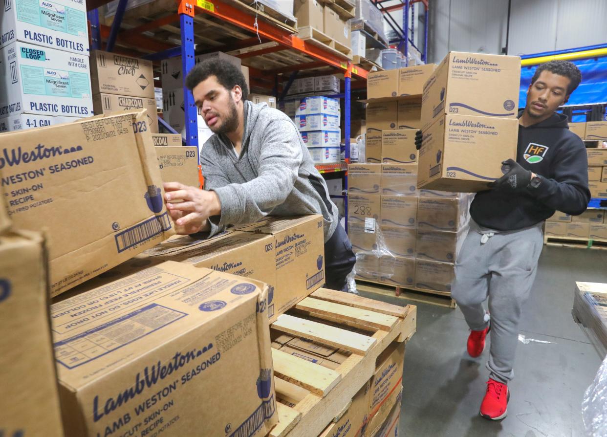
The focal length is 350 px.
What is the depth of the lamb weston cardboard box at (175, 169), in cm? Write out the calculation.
Edge pixels: (159, 166), (200, 166)
Actual size ≈ 25.2 cm
Size in the image = 200 − 159 = 41 px
Depth = focal length × actual size ÷ size in the image = 350 × 25.2 ÷ 41 = 215.1 cm
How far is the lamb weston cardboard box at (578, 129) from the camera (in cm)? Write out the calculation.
Edge pixels: (568, 124), (586, 124)
Actual size ≈ 29.9 cm
Size in the image = 586 − 568 = 18 px
Depth = focal length × actual size ÷ size in the image = 350 × 29.9 ÷ 18 = 581.4 cm
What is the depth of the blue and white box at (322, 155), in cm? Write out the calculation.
Edge pixels: (311, 156), (340, 155)
Actual size ≈ 35.3 cm
Size in the image = √((340 − 311)² + (156 − 155)²) = 29 px
Depth = focal length × actual size ÷ size in the image = 350 × 35.3 ÷ 29 = 426.0 cm
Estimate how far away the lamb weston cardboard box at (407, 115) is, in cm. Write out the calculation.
Edge pixels: (409, 98), (409, 128)
Actual size ≈ 35.9 cm
Size in the image = 128 − 98 = 30 px
Depth = focal length × actual size ÷ size in the image = 350 × 35.9 ÷ 30 = 418.8 cm
